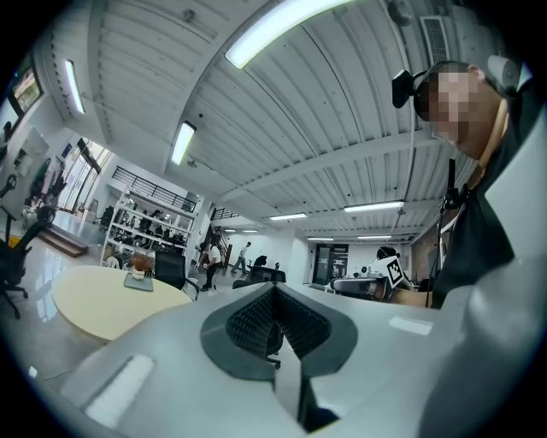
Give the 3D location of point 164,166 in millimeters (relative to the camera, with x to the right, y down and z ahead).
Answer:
(-2676, -1288, 2508)

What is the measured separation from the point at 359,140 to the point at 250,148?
170.3cm

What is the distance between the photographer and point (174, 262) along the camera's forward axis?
1556 millimetres

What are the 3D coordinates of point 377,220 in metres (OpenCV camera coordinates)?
(3.376, 0.059, 3.515)

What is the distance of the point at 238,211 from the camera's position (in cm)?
462.8

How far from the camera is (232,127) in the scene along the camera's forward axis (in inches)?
65.24

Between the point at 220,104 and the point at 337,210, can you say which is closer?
the point at 220,104

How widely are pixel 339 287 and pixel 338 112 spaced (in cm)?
181.5

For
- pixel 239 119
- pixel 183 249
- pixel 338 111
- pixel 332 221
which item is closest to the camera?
pixel 338 111

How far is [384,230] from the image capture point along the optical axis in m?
3.916

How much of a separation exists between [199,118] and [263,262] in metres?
4.852

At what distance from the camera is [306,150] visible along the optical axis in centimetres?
188.3

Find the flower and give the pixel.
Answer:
[138, 266]

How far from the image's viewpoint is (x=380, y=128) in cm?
116.0

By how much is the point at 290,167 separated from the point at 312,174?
46.1 cm

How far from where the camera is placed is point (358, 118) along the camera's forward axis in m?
1.167

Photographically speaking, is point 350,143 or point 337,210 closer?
point 350,143

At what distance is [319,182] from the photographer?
2.577 meters
